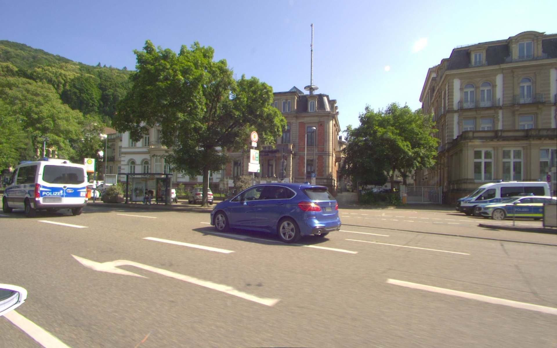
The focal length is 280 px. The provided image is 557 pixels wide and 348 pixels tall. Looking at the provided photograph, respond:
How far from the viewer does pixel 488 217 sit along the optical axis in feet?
62.8

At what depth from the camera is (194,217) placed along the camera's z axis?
44.0 ft

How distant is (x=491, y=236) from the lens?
9826 mm

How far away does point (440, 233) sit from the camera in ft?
33.4

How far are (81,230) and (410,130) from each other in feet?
91.3

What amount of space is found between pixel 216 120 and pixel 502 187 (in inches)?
817

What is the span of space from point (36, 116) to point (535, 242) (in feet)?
216

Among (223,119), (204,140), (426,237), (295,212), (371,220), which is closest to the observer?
(295,212)

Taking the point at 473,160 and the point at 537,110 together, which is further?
the point at 537,110

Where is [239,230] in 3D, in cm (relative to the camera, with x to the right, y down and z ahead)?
(-129, 162, 943)

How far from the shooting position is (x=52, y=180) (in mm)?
12180

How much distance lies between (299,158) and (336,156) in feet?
22.1

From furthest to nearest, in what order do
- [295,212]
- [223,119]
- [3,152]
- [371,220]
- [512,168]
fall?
[3,152] > [512,168] > [223,119] > [371,220] > [295,212]

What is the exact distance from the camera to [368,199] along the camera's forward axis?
98.5 ft

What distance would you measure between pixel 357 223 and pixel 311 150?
2523 centimetres

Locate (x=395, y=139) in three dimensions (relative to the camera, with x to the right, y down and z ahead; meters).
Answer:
(10.83, -3.55, 26.42)

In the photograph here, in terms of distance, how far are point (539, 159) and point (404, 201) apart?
11.8 m

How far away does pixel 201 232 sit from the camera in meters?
8.87

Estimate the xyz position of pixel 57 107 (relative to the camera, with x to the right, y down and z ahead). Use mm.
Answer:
(-43370, -13522, 55689)

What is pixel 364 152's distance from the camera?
2804 cm

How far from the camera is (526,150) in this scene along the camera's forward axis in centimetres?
2603

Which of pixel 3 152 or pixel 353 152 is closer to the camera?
pixel 353 152

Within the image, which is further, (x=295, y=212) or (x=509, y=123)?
(x=509, y=123)
